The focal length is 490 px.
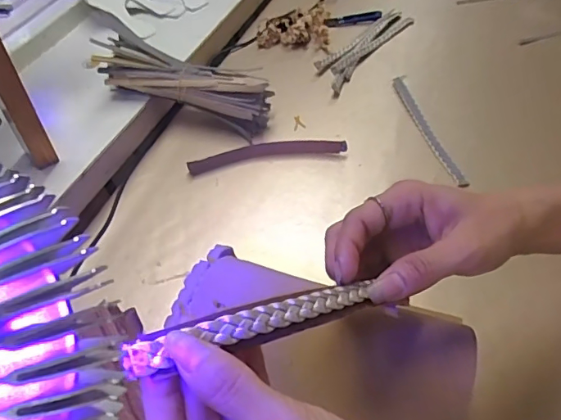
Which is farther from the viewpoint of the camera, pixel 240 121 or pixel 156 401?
pixel 240 121

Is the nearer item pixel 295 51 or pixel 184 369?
pixel 184 369

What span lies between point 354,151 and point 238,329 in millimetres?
392

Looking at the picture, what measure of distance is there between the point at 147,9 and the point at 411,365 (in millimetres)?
649

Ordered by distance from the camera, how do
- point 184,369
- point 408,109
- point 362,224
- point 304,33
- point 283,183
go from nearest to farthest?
point 184,369, point 362,224, point 283,183, point 408,109, point 304,33

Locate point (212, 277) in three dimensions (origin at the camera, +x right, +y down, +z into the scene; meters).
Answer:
(-0.050, 0.050, 0.354)

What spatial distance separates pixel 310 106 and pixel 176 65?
0.18m

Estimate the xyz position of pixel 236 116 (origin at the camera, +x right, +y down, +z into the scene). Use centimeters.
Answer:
(-5.4, -11.3, 58.6)

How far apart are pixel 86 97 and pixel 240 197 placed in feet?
0.86

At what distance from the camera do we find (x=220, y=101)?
22.99 inches

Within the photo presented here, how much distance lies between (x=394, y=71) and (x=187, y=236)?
0.36m

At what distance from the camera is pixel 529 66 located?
0.66 m

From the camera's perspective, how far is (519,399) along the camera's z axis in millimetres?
396

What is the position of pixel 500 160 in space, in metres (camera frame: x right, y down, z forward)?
(0.263, -0.059, 0.591)

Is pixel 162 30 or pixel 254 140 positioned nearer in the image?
pixel 254 140

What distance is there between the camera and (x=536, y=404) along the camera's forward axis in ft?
1.29

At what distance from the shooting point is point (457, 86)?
650 millimetres

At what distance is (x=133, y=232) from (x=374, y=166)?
0.28 meters

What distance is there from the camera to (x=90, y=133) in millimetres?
582

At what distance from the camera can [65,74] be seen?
667mm

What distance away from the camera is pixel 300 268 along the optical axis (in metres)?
0.49

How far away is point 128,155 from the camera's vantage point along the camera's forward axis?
0.58 metres

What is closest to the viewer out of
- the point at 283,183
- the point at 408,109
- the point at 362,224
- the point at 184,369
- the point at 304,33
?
the point at 184,369
